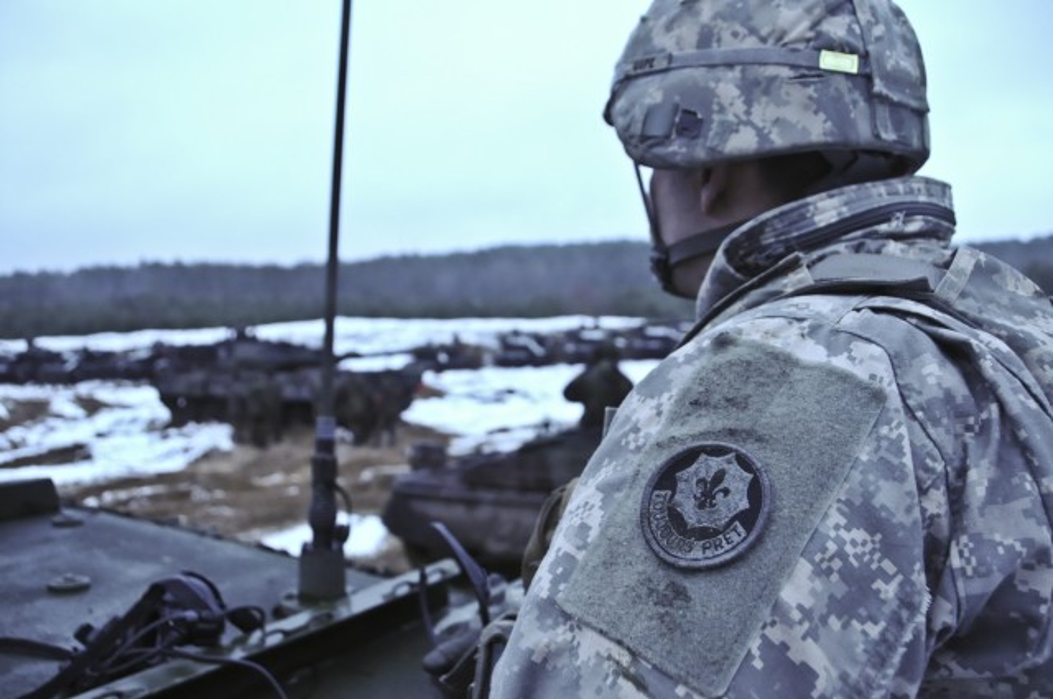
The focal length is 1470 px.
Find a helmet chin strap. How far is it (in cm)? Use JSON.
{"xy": [678, 247], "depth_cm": 102.6}
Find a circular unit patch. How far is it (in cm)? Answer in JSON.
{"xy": [705, 505], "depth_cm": 83.4}
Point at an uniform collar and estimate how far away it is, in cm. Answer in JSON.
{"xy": [821, 234], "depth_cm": 94.4}
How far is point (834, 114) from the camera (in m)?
0.98
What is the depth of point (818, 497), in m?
0.83
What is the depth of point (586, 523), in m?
0.86
